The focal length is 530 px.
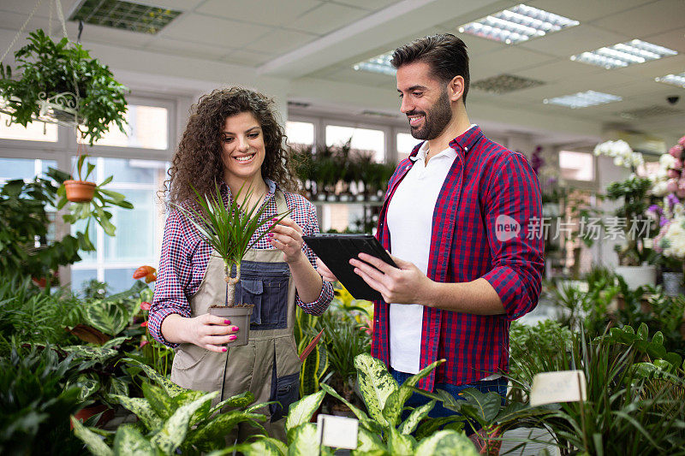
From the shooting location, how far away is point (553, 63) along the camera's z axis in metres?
6.37

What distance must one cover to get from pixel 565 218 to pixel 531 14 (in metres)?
3.67

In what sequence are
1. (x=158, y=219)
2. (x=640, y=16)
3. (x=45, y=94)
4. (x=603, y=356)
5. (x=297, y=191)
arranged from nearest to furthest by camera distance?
(x=603, y=356)
(x=297, y=191)
(x=45, y=94)
(x=640, y=16)
(x=158, y=219)

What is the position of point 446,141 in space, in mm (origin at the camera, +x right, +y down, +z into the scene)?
(311, -259, 1587)

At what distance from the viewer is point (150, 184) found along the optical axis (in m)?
7.16

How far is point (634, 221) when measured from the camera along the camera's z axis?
15.5ft

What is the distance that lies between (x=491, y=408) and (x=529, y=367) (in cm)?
29

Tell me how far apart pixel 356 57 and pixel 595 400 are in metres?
5.40

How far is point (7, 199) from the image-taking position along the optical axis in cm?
372

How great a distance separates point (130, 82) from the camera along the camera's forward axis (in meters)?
6.37

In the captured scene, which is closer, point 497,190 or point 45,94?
point 497,190

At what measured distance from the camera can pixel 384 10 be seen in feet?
15.6

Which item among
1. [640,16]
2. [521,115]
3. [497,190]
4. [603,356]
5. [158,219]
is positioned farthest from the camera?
[521,115]

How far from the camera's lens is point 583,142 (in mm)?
10500

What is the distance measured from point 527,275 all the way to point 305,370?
5.37ft

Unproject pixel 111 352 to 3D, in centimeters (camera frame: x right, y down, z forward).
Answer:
(-106, 57, 245)

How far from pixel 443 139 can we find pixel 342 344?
153cm

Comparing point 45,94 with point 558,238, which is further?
point 558,238

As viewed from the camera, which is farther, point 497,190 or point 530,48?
point 530,48

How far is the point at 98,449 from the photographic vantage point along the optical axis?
33.2 inches

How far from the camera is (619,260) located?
16.9 feet

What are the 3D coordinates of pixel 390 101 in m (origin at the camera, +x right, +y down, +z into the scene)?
(0.70, -1.87, 7.81)

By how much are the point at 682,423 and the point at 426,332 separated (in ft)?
2.17
